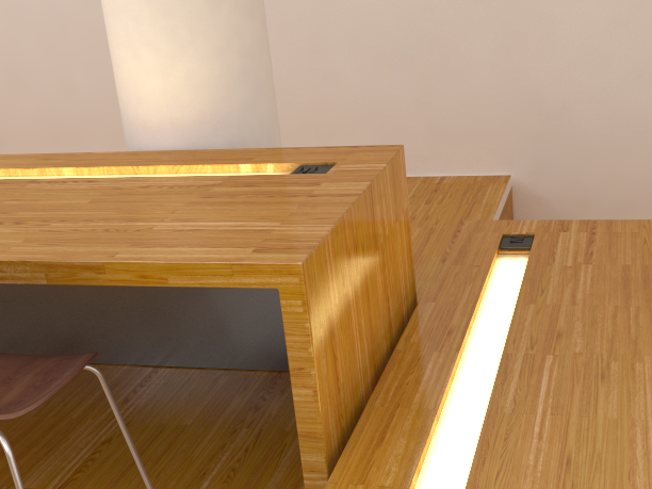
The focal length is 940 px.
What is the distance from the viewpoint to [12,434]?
2.42 metres

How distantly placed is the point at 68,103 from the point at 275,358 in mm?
2491

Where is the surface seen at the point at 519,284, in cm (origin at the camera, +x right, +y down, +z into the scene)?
(49, 10, 239)

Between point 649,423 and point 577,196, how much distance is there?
239 centimetres

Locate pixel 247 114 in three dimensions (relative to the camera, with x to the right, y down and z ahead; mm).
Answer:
(-207, -344, 2501)

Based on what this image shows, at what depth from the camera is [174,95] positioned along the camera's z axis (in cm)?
243

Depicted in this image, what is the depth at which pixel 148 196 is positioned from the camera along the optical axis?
6.77ft

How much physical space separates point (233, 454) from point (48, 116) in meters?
2.89

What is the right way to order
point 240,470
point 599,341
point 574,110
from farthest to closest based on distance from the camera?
point 574,110 > point 240,470 > point 599,341

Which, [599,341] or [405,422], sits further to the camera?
[599,341]

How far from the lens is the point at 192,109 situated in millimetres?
2437

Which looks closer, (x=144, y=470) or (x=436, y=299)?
(x=144, y=470)

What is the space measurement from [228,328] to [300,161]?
579 millimetres

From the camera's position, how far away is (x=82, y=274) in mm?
1728

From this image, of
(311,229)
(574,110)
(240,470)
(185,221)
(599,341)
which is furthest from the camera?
(574,110)

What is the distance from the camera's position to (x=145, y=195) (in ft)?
6.80

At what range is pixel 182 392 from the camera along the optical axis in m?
2.51

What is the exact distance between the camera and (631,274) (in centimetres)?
232

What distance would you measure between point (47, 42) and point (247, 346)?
8.30ft

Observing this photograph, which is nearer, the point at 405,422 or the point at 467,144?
the point at 405,422

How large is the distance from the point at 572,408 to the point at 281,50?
272cm

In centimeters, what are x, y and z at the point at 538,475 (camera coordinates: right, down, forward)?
(36, 39, 159)

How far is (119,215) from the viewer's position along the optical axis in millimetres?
1952
